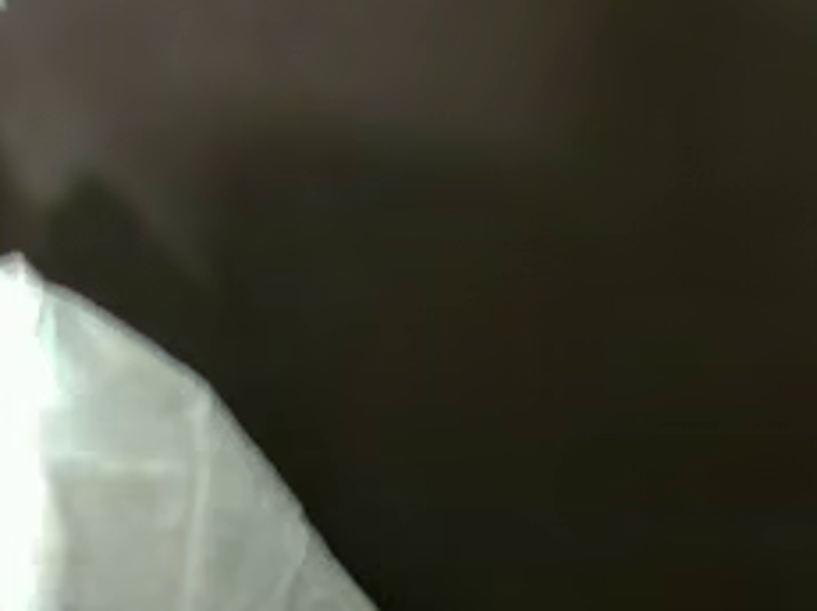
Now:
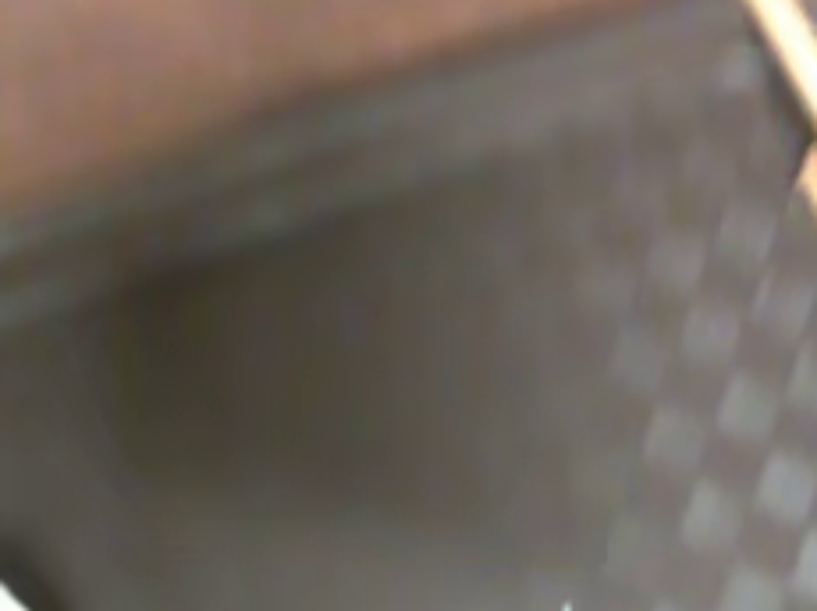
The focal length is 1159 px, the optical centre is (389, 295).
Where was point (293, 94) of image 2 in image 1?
out of view
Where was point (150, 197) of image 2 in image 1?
out of view
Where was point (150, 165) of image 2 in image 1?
out of view
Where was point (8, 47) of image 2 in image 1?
out of view
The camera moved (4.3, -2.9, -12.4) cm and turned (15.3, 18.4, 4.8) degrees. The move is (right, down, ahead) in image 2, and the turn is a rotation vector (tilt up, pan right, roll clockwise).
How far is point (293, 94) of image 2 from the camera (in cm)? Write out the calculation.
In image 1: out of view, so can't triangulate
Depth by eye ~ 26.2 cm
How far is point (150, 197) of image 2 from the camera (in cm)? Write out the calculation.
In image 1: out of view, so can't triangulate
Depth by eye ~ 24.4 cm
